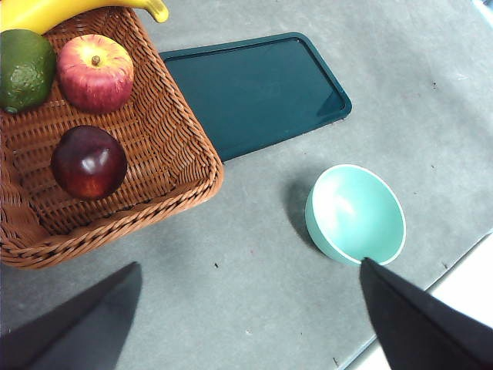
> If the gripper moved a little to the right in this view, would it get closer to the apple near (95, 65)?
no
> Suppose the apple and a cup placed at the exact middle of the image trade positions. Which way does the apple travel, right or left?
right
